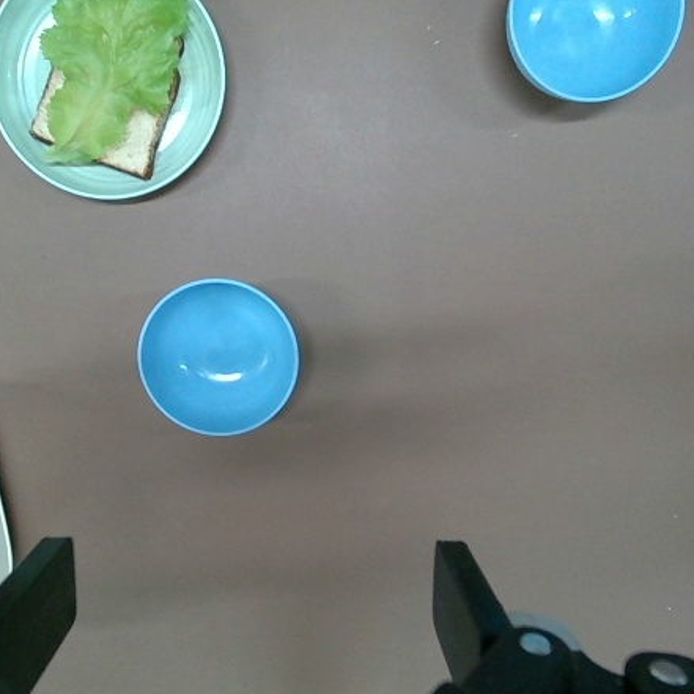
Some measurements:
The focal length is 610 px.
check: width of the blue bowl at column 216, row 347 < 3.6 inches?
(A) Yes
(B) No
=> (B) No
